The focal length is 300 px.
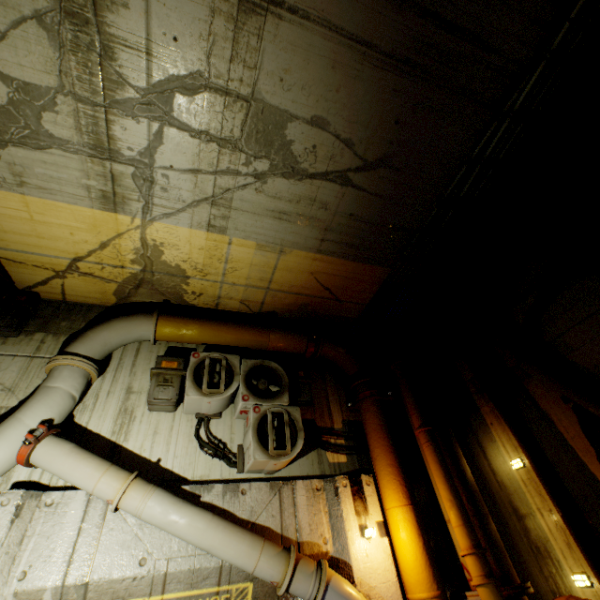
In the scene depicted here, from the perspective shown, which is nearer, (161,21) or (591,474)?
(161,21)

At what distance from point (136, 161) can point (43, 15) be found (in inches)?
56.2

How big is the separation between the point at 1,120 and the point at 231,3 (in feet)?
9.55

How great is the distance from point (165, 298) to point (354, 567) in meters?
5.12

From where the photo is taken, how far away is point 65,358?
4.14 meters

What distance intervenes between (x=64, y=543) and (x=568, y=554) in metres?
6.27

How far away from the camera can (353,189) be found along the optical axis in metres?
4.55

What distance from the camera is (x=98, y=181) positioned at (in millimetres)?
4039

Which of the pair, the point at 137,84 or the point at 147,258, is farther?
the point at 147,258

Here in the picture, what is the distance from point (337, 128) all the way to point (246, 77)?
49.2 inches

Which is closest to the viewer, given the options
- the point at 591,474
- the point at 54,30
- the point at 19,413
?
the point at 54,30

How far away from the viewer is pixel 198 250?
16.5ft

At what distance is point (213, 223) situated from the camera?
4691 mm

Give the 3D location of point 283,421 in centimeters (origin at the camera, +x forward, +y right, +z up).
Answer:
(482, -26, -195)

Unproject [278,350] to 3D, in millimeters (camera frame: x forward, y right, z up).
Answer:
(5832, -410, -975)

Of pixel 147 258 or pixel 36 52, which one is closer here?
pixel 36 52

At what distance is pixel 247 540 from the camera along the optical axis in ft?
11.5

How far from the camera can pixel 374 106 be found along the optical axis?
3766 millimetres

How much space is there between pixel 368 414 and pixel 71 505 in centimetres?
429

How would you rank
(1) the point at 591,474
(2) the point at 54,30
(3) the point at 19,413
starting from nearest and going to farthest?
(2) the point at 54,30 < (3) the point at 19,413 < (1) the point at 591,474

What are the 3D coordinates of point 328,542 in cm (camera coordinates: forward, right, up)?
(405, 39, -327)

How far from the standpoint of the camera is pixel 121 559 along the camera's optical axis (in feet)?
10.9

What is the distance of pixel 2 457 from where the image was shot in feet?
10.9
